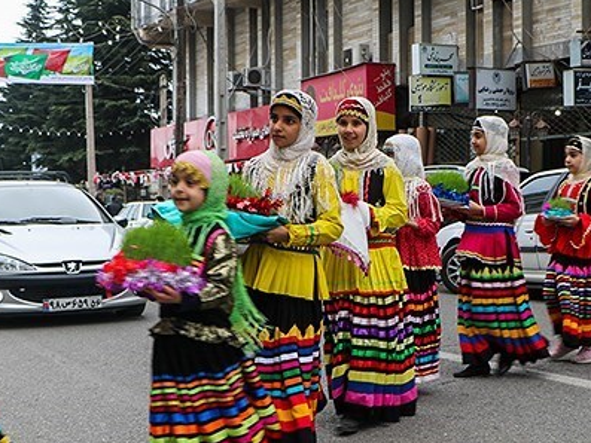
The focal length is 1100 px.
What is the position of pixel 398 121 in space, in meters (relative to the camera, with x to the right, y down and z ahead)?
(2.47, -2.41, 26.52)

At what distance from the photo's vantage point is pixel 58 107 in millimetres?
50699

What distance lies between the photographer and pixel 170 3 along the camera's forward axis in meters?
39.5

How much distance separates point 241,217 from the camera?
492 cm

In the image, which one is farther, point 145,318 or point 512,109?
point 512,109

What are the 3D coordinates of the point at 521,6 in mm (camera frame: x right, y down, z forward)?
(4618, -4379, 22534)

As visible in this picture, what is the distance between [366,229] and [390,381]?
92 centimetres

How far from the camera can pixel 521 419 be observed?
6.45 m

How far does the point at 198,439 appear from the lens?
14.9ft

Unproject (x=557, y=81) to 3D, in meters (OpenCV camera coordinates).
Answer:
(5.17, -2.77, 21.68)

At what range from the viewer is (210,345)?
4564 mm

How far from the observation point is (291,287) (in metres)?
5.41

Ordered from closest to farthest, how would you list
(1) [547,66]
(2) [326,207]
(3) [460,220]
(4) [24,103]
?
(2) [326,207], (3) [460,220], (1) [547,66], (4) [24,103]

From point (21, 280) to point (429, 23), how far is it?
16.5 meters

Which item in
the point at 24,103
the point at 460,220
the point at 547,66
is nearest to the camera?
the point at 460,220

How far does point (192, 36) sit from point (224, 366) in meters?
36.5

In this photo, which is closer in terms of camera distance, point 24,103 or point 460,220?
point 460,220

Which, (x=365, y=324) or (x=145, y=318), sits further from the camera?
(x=145, y=318)

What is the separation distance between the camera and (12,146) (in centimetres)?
6078

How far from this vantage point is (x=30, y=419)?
6.85 m

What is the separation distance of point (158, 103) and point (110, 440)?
44573 mm

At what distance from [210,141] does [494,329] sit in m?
28.5

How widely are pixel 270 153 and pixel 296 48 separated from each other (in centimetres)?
2703
